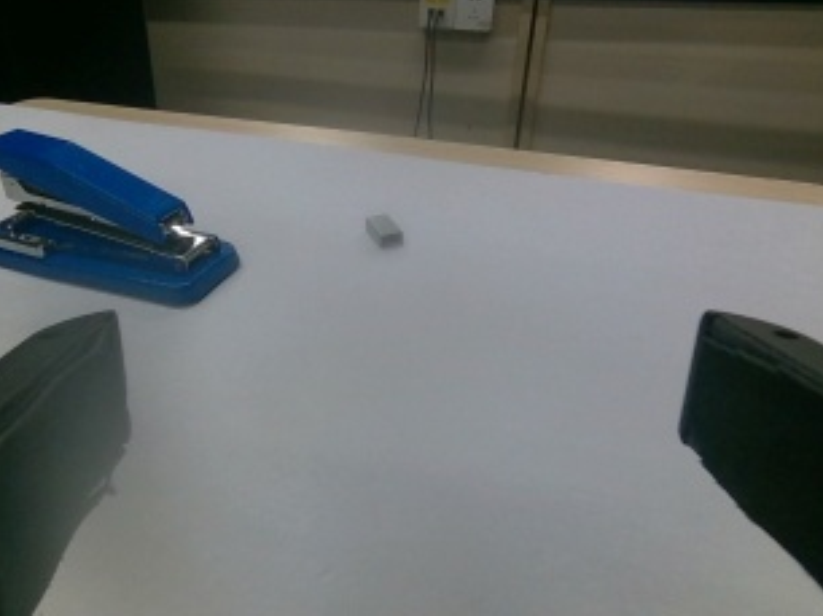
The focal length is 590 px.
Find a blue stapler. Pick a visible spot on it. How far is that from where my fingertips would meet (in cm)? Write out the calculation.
Where the fingertips would meet: pixel (395, 326), depth ≈ 11.2 cm
Blue stapler: pixel (98, 232), depth ≈ 28.6 cm
Ahead = object depth - fingertip depth = 28.6 - 11.2 = 17.4 cm
Right of the fingertips ≈ -13.2 cm
Down from the fingertips ≈ -3.6 cm
Distance = √(ahead² + right² + down²) = √(17.4² + (-13.2)² + (-3.6)²) = 22.1 cm
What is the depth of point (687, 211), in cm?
33.7
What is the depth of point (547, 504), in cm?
17.6
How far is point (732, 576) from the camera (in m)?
0.156
